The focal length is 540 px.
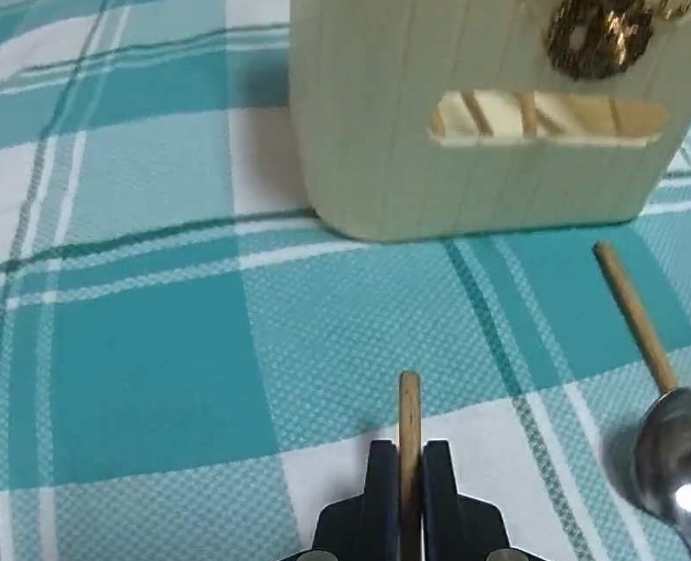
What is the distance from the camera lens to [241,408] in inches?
6.16

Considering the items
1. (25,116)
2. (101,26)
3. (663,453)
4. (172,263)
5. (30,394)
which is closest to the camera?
(663,453)

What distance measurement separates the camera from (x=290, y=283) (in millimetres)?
187

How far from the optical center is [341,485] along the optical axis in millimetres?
142

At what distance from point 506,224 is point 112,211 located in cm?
15.9

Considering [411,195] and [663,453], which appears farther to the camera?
[411,195]

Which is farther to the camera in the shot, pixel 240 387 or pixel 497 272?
pixel 497 272

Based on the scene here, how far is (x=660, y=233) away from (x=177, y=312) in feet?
0.68

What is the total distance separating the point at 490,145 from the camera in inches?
6.65

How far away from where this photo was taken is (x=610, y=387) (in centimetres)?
16.5

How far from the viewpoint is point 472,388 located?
163 mm

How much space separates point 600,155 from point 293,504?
160mm

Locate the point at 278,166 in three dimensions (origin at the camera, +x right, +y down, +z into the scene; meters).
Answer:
(-0.029, -0.049, 0.226)

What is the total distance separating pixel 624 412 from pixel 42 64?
0.37 meters

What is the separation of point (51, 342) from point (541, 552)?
17.0 cm

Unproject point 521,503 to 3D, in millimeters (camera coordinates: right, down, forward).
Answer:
(50, 64, 139)

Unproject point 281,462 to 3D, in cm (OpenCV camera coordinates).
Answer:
(-1.9, 5.1, 14.6)

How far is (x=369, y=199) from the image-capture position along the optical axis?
184mm

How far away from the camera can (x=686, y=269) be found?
0.667 feet

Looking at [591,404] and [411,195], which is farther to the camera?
[411,195]

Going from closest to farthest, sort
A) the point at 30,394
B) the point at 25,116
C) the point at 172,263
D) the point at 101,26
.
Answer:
the point at 30,394, the point at 172,263, the point at 25,116, the point at 101,26

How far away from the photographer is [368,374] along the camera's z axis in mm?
165

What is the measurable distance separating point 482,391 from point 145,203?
14.9 cm
